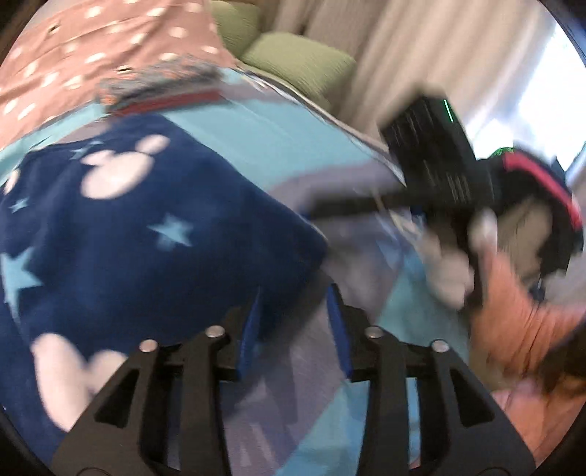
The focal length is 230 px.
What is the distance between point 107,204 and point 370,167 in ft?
1.444

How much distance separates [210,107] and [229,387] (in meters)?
0.426

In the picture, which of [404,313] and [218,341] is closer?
[218,341]

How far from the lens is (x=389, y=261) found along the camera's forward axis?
238mm

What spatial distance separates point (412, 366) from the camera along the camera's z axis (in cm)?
6.2

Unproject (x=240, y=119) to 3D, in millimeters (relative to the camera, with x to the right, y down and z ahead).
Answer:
(-90, -199, 353)

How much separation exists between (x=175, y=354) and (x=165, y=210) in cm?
10.6

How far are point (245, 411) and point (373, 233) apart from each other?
8.86 inches

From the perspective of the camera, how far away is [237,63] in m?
0.767

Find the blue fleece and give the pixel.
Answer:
[128, 238]

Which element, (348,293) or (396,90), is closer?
(348,293)

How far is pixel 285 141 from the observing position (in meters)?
0.351

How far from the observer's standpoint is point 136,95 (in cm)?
23.6

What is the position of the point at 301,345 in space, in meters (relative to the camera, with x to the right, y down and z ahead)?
(0.007, 0.079, 0.145)

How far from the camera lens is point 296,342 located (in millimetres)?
146

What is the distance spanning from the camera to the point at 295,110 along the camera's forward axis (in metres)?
0.518

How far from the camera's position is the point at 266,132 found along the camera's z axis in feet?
1.146

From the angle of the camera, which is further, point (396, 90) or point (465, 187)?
point (396, 90)
